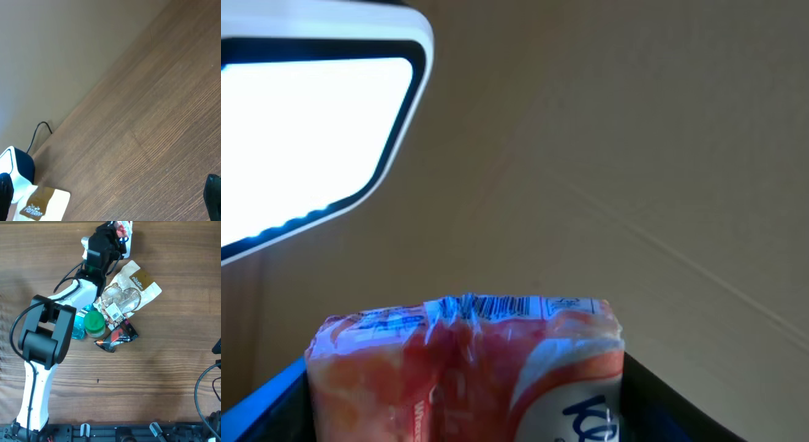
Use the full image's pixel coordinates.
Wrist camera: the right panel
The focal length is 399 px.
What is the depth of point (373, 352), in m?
0.07
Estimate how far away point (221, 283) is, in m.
0.31
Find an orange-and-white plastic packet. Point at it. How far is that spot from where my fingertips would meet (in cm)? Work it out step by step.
Where the fingertips would meet: at (463, 362), depth: about 9.5 cm
Orange-and-white plastic packet: at (468, 361), depth: about 7.6 cm
Ahead = object depth - fingertip depth = 7.6 - 9.5 = -1.9 cm
Right of the fingertips: about 0.1 cm
Down from the fingertips: about -0.7 cm
Straight-line distance = sqrt(ahead^2 + right^2 + down^2) = sqrt((-1.9)^2 + 0.1^2 + (-0.7)^2) = 2.0 cm
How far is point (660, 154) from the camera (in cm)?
19.9
